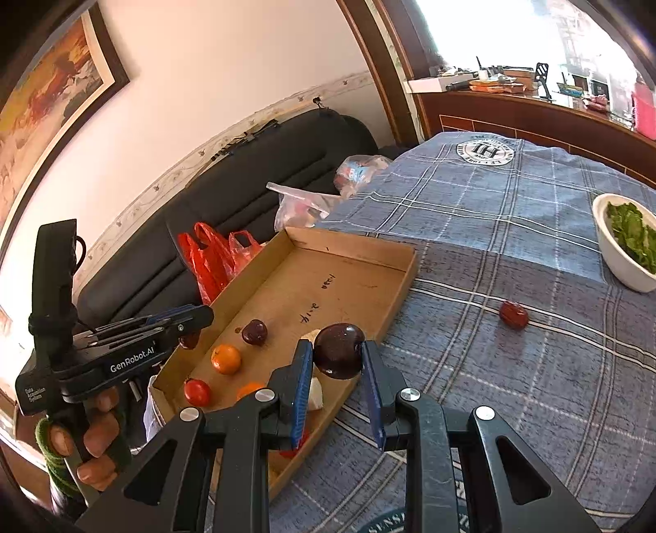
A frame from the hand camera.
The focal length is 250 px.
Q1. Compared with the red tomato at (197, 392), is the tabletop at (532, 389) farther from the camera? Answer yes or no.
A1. no

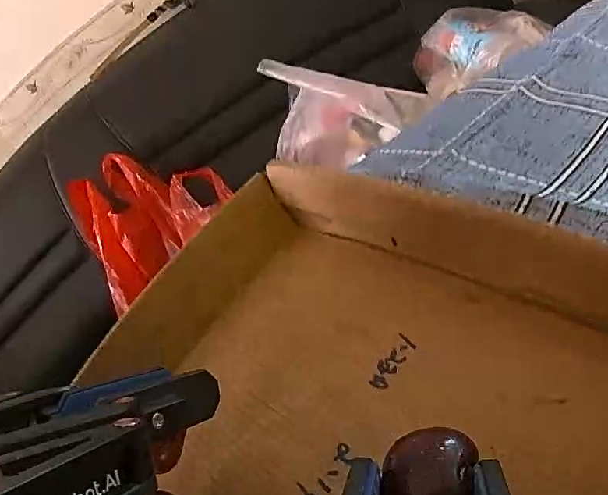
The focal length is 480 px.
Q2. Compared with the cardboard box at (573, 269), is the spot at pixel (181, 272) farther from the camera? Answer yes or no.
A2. yes

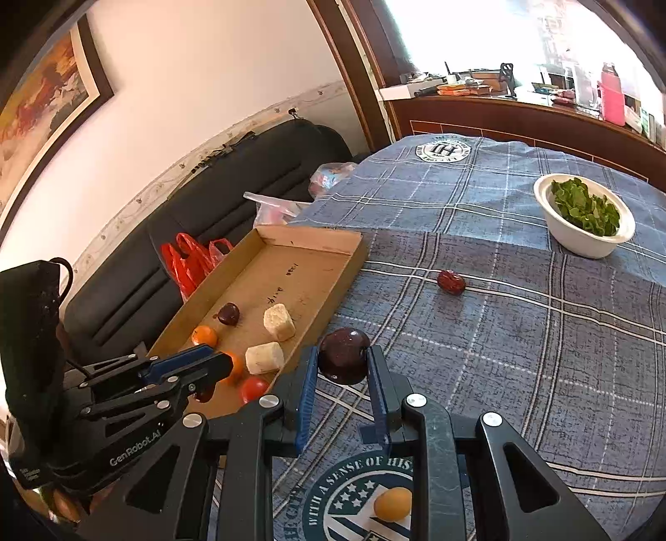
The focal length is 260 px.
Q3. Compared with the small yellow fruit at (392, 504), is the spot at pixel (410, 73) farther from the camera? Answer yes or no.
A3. yes

